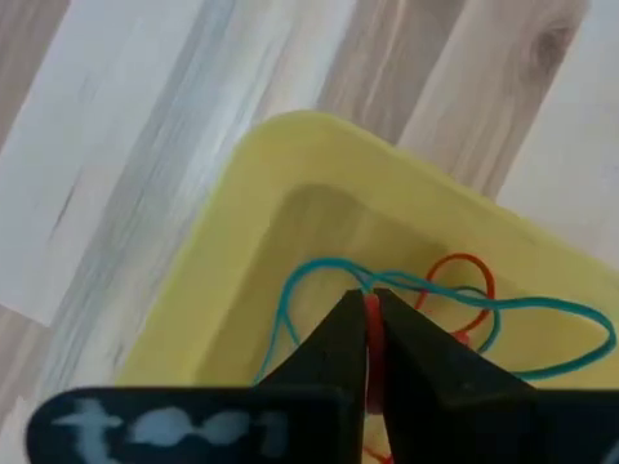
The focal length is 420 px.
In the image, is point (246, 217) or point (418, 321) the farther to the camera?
point (246, 217)

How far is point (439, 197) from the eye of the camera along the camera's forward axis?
160mm

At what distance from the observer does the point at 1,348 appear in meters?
0.164

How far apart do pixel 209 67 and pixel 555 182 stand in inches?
5.55

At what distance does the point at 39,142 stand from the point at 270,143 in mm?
86

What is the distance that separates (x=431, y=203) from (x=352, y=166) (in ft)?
0.110

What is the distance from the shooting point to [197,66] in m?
0.160

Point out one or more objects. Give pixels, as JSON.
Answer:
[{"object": "red rubber band", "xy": [369, 338]}, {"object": "blue band", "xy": [538, 309]}]

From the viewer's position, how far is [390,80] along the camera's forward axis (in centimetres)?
15.9

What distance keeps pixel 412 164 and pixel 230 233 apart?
0.245 ft

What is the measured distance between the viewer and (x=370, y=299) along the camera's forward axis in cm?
9.8

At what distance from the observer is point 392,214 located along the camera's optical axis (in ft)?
0.525

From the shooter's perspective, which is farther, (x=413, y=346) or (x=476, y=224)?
(x=476, y=224)

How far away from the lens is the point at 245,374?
0.163 meters

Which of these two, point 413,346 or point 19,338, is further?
point 19,338

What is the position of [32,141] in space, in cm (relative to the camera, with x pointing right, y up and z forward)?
(-10.3, 3.4, 16.2)

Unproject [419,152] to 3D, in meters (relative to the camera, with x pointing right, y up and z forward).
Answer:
(0.043, 0.031, 0.160)

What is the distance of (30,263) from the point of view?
0.163 meters
